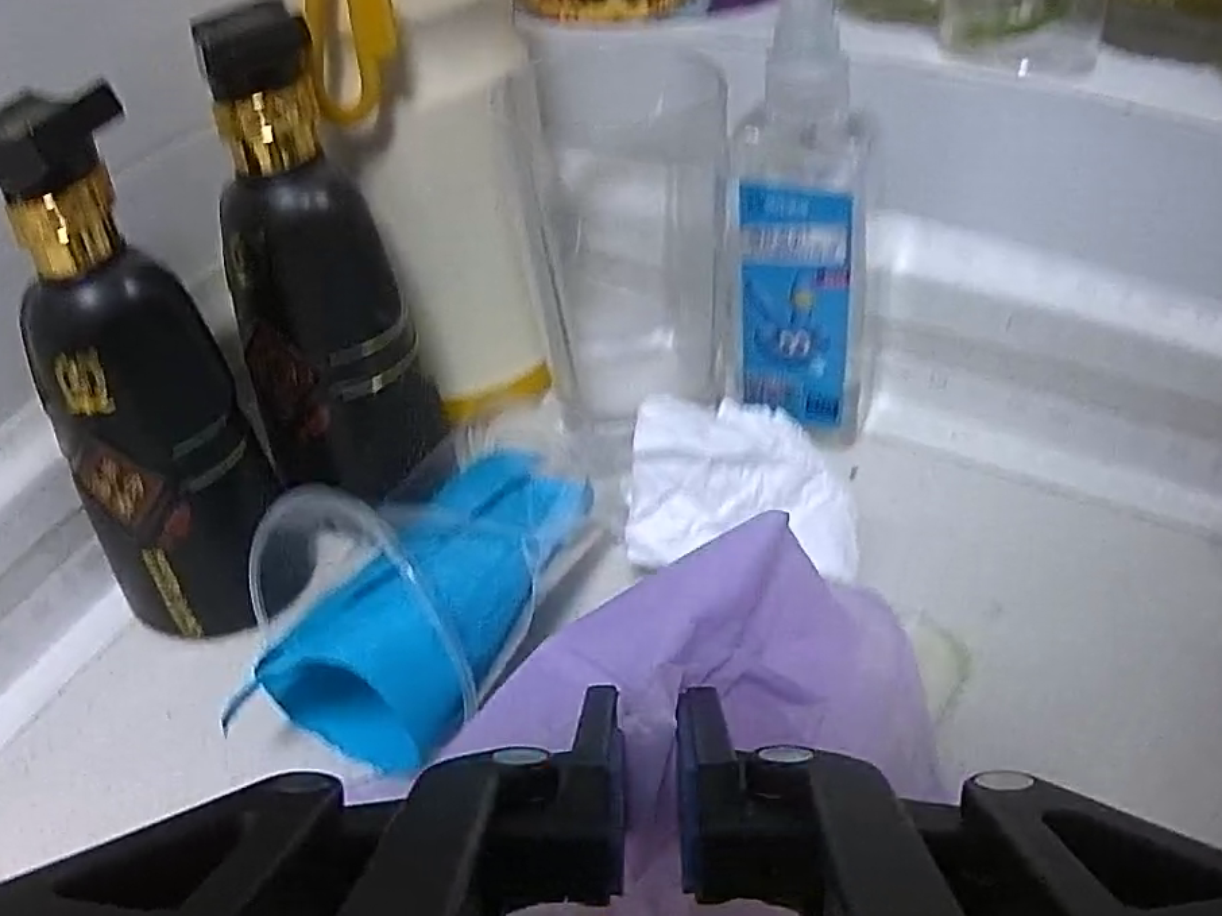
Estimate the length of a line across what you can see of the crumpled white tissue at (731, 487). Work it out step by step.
Real size ≈ 6.0 cm
Edges: (628, 482), (852, 495)
Size in the image = √((852 − 628)² + (495 − 482)²) = 224 px
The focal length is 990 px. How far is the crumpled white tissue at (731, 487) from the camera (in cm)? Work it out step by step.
Distance from the camera = focal length × real size / size in the image = 990 × 6.0 / 224 = 26.5 cm
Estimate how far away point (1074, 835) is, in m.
0.080
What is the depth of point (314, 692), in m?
0.216
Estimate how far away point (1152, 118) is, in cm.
23.1
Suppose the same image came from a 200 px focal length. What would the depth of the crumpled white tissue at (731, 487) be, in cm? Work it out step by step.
Distance from the camera = focal length × real size / size in the image = 200 × 6.0 / 224 = 5.4 cm
